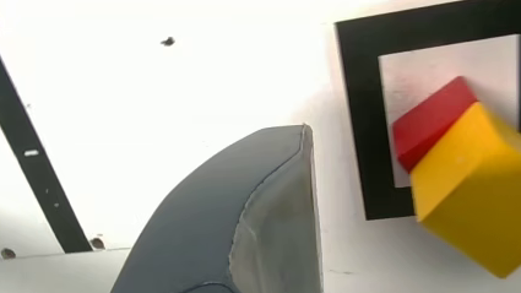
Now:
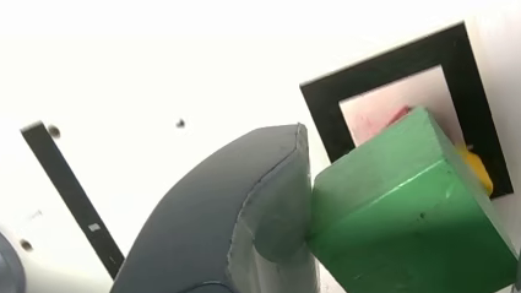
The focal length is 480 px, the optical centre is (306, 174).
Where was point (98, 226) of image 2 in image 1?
[36, 151]
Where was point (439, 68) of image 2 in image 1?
[514, 38]
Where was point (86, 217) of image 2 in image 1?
[21, 138]
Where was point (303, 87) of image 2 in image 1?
[338, 24]
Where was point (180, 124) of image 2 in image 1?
[167, 41]
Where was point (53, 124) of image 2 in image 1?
out of view
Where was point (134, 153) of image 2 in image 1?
[97, 69]
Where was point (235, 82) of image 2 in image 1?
[251, 1]
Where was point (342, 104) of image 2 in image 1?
[382, 60]
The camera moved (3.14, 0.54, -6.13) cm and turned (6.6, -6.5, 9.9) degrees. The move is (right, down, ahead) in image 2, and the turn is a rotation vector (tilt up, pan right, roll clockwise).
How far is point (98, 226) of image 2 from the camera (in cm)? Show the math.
Match in image 1: (36, 151)
Lens distortion: small
Corrected for the turn = (36, 151) rotated by (-6.6, 6.5, -9.9) degrees = (107, 246)
Disparity in y = 246 - 226 = 20 px
Pixels from centre = 246 - 174 = 72 px
Depth = (focal length × move down - pixels from centre × move ahead) / disparity = (480 × 0.54 - 72 × (-6.13)) / 20 = (259.2 - (-441.36)) / 20 = 700.56 / 20 = 35.0 cm
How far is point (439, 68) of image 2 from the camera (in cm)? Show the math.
Match in image 1: (514, 38)
Lens distortion: small
Corrected for the turn = (514, 38) rotated by (-6.6, 6.5, -9.9) degrees = (551, 51)
Disparity in x = 551 - 439 = 112 px
Pixels from centre = 551 - 306 = 245 px
Depth = (focal length × move right - pixels from centre × move ahead) / disparity = (480 × 3.14 - 245 × (-6.13)) / 112 = (1507.2 - (-1501.85)) / 112 = 3009.05 / 112 = 26.9 cm
